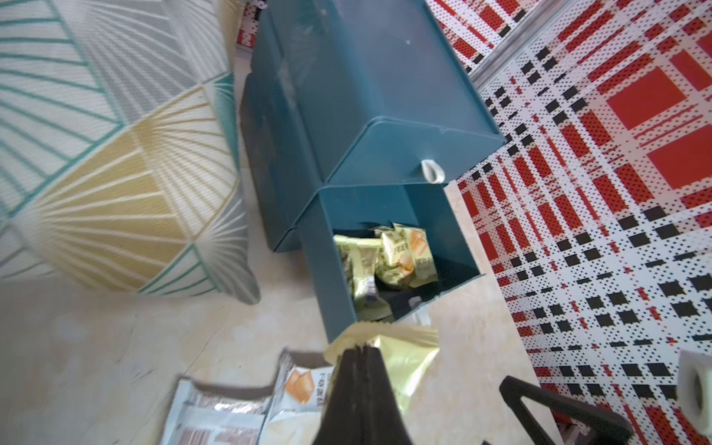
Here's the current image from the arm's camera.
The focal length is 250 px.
How far back from the lens is the yellow cookie packet seen at x=404, y=359 in centimeters?
=> about 9.5 centimeters
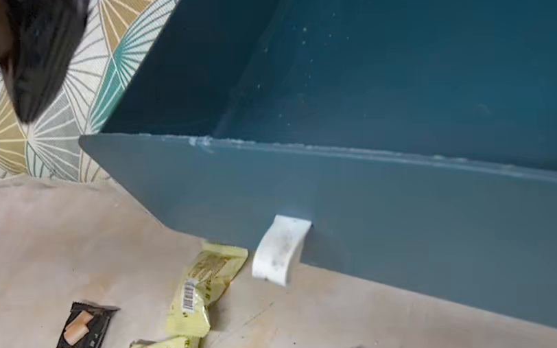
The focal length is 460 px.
How far back from the lens is the pulled-out teal-blue plastic drawer seen at x=407, y=244 in centimeters?
=> about 14.4 centimeters
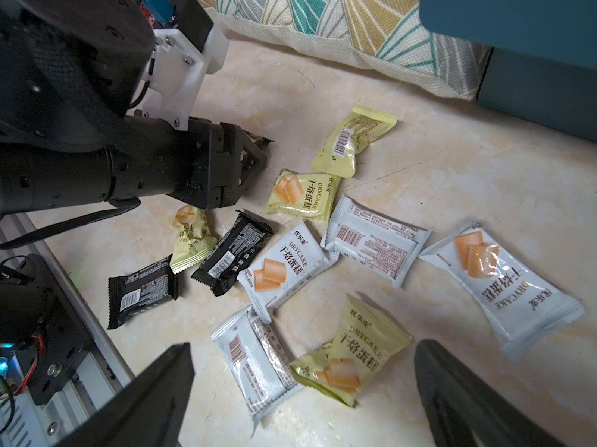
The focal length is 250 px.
How far back from the lens is the cookies seen at x=280, y=267 in centimeters?
=> about 22.9 centimeters
